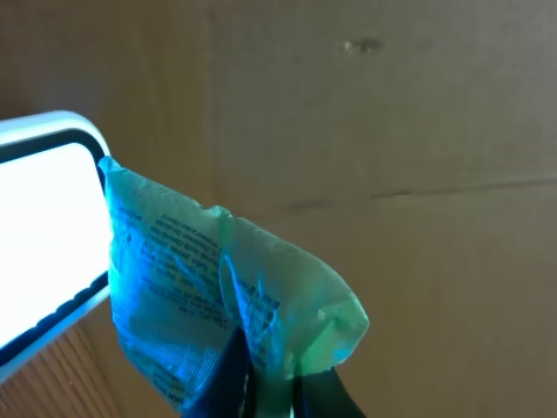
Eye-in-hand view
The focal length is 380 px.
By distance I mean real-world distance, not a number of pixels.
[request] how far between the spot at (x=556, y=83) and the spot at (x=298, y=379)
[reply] 246 millimeters.
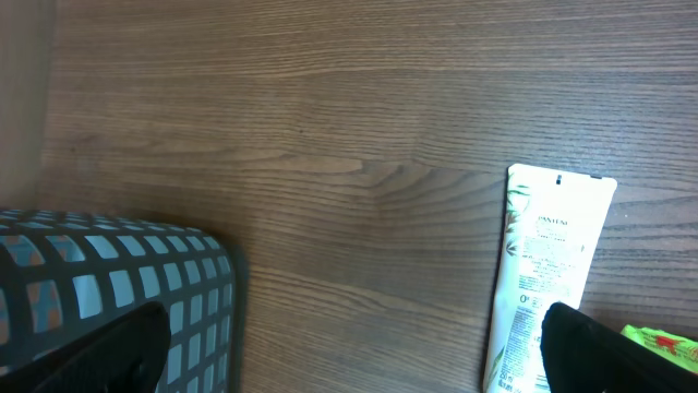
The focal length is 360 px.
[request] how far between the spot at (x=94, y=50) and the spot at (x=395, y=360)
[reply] 535 millimeters.
